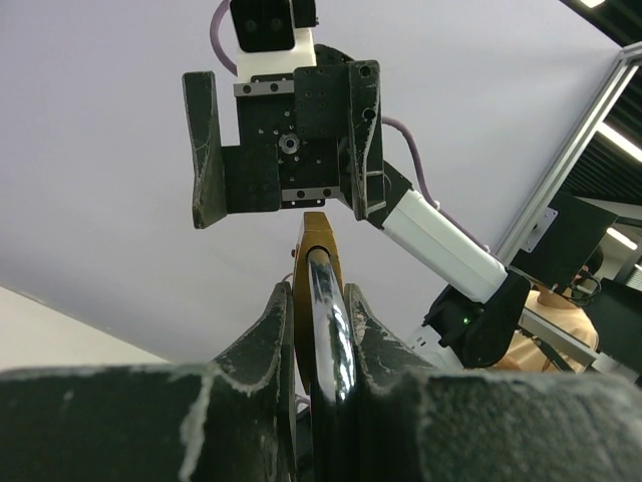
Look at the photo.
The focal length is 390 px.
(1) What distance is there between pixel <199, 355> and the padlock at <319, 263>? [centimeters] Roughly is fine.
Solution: Roughly 77 centimeters.
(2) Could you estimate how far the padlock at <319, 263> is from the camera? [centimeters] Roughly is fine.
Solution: Roughly 11 centimeters.
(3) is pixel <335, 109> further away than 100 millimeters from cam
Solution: Yes.
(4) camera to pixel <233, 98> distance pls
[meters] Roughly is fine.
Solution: Roughly 0.69 meters.
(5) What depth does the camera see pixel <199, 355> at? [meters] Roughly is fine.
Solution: Roughly 0.80 meters.
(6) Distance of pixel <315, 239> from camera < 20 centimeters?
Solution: Yes.
